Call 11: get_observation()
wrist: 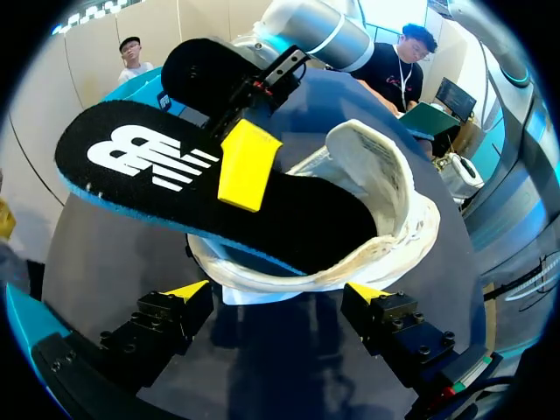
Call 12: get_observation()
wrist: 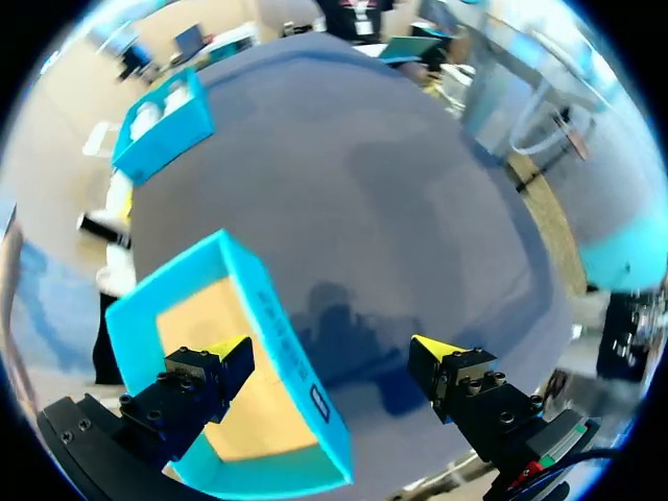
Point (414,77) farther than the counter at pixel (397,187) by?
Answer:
585 mm.
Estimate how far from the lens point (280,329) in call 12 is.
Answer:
292 mm.
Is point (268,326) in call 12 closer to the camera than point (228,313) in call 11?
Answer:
No.
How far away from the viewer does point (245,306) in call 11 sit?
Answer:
175 mm.
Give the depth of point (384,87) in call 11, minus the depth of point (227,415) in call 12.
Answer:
516 mm.
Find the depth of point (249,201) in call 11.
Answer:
81 mm.
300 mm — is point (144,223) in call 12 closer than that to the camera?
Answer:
No.
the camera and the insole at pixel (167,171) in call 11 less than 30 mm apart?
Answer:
No.
